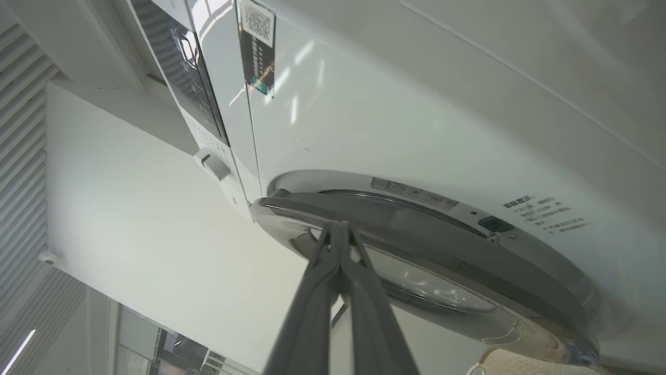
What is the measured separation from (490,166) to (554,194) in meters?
0.038

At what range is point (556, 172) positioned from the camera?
0.424 ft

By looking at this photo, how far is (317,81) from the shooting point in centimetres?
15.6

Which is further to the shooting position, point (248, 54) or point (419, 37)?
point (248, 54)

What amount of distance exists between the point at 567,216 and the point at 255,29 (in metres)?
0.217

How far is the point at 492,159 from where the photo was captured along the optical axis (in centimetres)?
14.1

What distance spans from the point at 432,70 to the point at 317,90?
0.069m

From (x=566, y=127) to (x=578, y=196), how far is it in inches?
1.48

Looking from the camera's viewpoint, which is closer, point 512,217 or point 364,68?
point 364,68

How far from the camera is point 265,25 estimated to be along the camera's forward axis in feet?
0.466

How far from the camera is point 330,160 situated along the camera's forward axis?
0.219 metres

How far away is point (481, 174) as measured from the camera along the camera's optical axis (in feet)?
0.504

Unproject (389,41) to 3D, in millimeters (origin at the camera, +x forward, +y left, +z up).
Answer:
(132, -30, 75)

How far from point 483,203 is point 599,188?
0.196ft

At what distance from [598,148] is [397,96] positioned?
11.2 centimetres

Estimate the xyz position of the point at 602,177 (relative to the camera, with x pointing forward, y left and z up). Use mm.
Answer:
(128, -143, 5)

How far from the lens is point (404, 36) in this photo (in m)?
0.133

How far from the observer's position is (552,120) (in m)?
0.131

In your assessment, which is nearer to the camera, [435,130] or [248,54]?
[435,130]

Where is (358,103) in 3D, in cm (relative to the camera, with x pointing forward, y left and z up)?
(15.4, -1.6, 5.0)

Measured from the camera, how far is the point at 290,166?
0.265m
